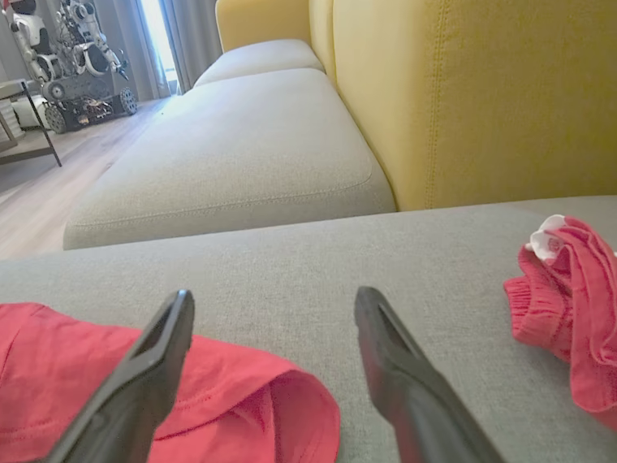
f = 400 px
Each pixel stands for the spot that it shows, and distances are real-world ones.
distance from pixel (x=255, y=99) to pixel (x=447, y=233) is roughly 85.0cm
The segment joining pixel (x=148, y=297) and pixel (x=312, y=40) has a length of 243.2cm.
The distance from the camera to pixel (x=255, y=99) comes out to 111.2cm.
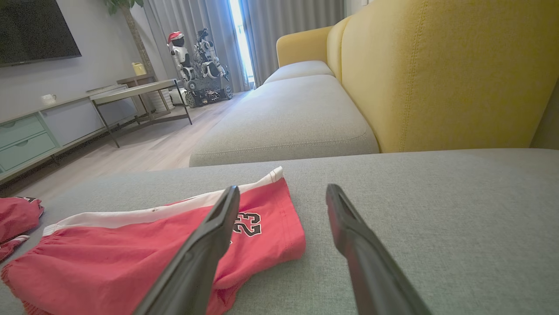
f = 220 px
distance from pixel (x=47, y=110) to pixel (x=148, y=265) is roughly 250.2cm
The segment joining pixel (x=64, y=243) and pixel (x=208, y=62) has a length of 352.3cm.
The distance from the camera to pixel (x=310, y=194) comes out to 29.3cm.
